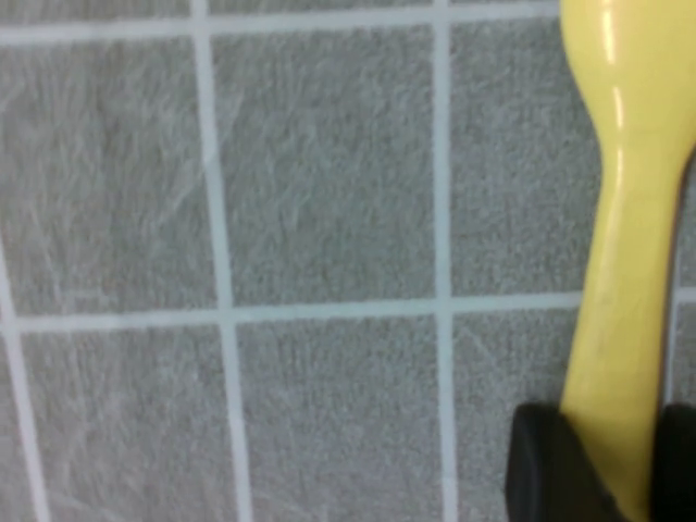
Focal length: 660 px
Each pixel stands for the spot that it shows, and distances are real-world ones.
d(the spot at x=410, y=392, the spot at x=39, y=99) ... 86 mm.
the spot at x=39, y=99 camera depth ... 118 mm.
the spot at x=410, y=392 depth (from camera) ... 128 mm.
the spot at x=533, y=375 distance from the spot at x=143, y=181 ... 81 mm.
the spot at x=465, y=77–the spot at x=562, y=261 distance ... 38 mm.
